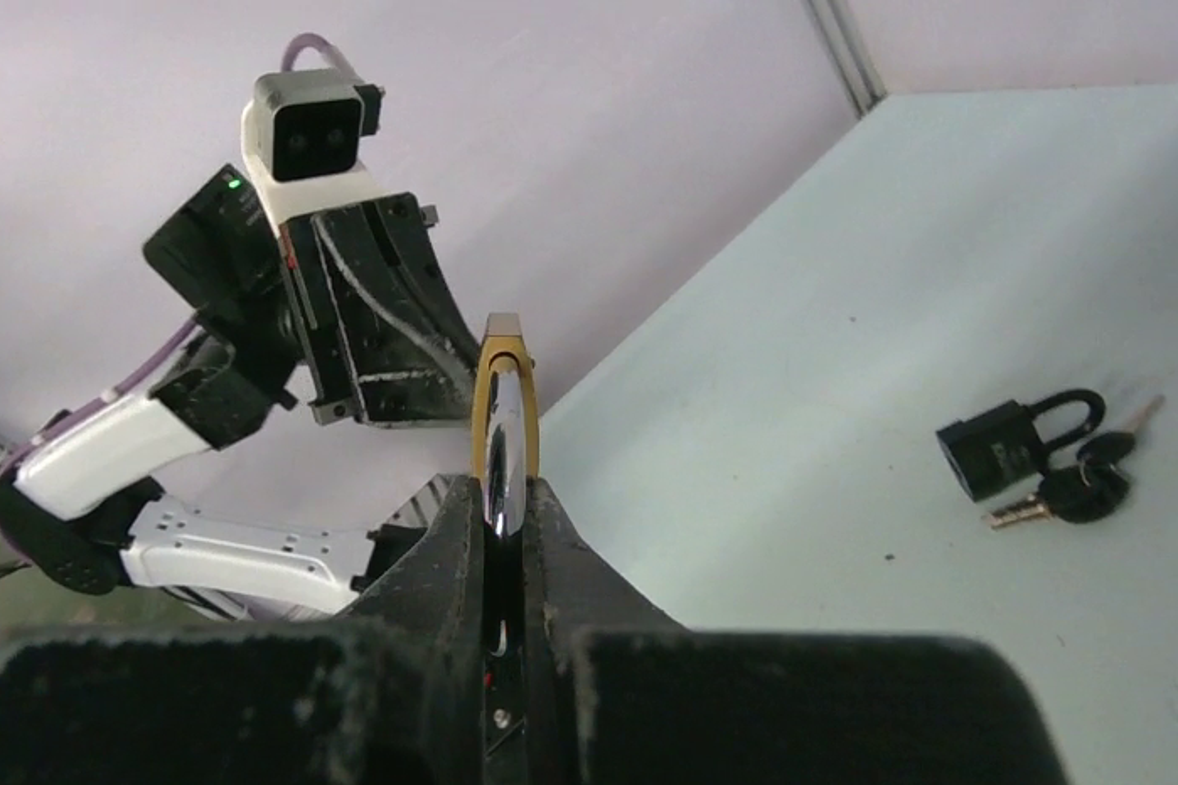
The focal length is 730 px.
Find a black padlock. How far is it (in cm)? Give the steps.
Pixel: (996, 453)
Edges: (952, 468), (1104, 403)
Span in pixels = sqrt((1104 - 952)^2 + (468 - 403)^2) = 165 px
Actual span ≈ 9.4 cm
Distance from the camera = focal length * actual span / span in pixels = 730 * 9.4 / 165 = 41.6 cm
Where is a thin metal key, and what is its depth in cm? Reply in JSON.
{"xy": [1106, 447], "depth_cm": 42.4}
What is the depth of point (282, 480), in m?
0.874
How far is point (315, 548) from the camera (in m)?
0.579
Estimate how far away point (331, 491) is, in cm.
90.0
